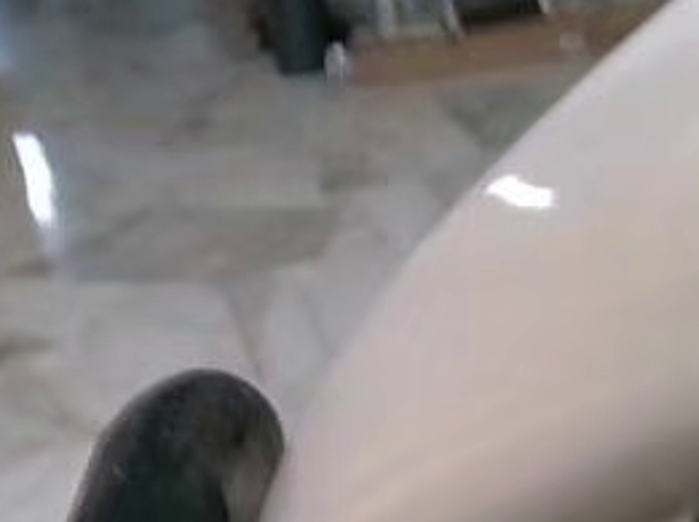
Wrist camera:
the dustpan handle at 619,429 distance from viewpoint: 6 centimeters
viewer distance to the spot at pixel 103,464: 8 centimeters
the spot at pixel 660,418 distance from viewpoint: 6 centimeters
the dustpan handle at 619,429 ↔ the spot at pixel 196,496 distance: 3 centimeters
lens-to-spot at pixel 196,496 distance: 7 centimeters
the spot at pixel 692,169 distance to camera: 7 centimeters
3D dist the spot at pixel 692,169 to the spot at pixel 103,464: 4 centimeters
